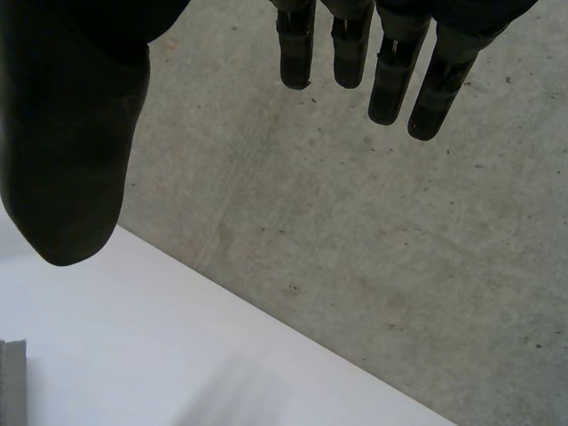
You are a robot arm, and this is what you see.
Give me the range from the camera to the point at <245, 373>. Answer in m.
0.527 m

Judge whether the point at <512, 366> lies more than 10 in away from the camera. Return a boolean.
true

